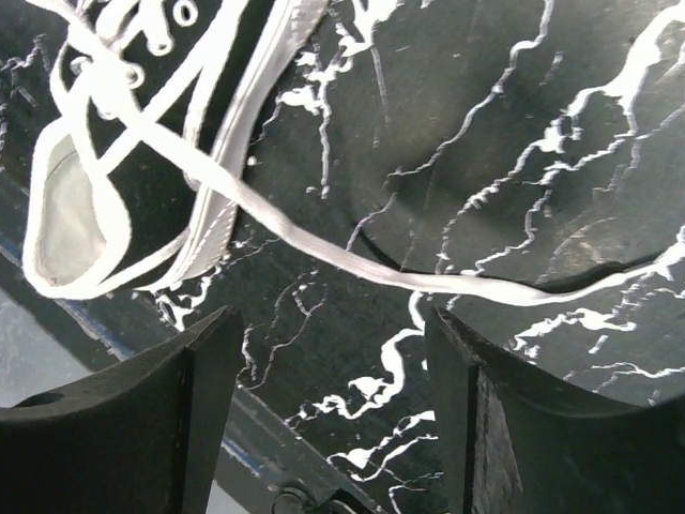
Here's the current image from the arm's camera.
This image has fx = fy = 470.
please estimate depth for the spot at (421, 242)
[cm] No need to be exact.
Its depth is about 22 centimeters.
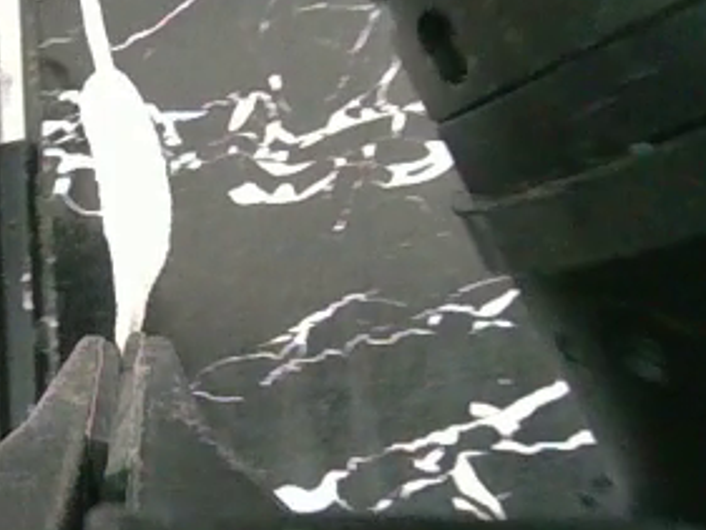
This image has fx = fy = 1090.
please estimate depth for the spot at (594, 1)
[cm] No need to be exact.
Its depth is about 7 centimeters.
